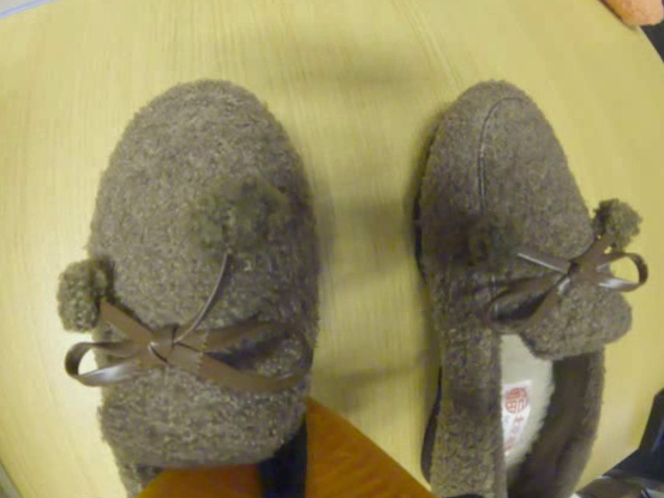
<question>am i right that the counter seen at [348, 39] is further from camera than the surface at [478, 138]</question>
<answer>yes</answer>
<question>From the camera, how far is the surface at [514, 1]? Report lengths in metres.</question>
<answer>0.253 metres</answer>
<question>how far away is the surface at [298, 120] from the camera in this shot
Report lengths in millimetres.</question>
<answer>183 millimetres</answer>
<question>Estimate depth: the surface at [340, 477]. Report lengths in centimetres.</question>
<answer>8.7 centimetres</answer>
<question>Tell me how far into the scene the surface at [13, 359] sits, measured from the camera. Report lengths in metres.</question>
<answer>0.133 metres</answer>
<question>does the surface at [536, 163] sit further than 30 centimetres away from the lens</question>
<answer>no</answer>
